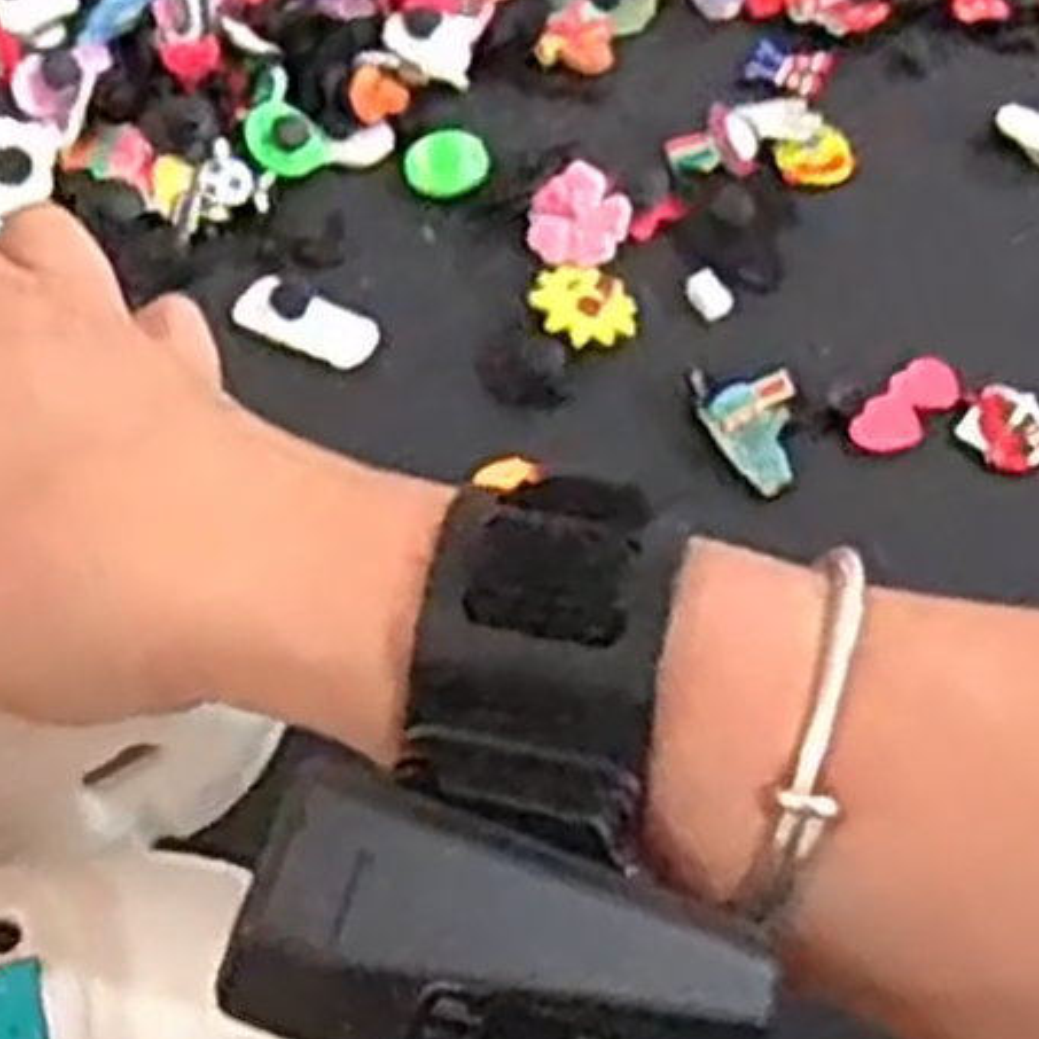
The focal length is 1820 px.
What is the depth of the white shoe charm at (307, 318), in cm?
50.1
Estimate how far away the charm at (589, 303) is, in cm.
49.5
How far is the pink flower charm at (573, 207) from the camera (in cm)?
51.0
